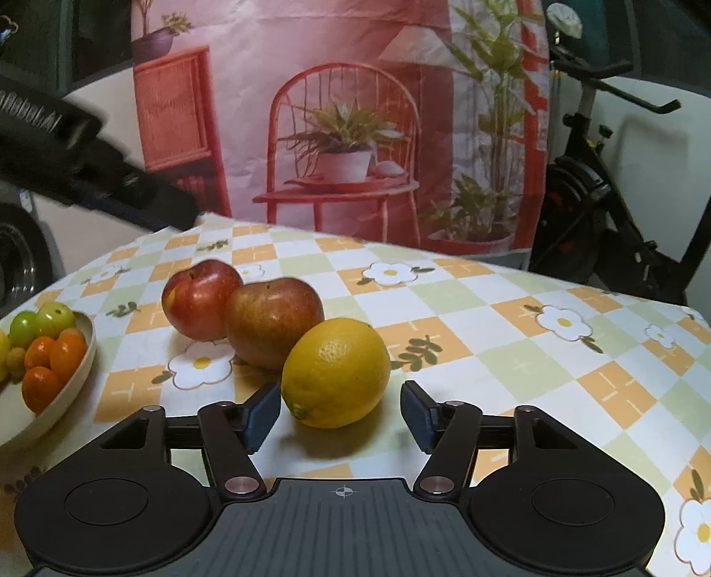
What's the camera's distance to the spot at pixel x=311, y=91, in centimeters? around 69.3 centimeters
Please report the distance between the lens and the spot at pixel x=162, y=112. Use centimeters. around 62.1 centimeters
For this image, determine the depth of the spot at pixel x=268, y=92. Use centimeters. around 67.0 centimeters
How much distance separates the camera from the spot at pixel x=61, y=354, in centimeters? around 18.3 centimeters
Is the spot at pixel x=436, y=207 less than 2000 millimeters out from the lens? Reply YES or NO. YES
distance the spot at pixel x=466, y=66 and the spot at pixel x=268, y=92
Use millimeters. around 563 millimeters
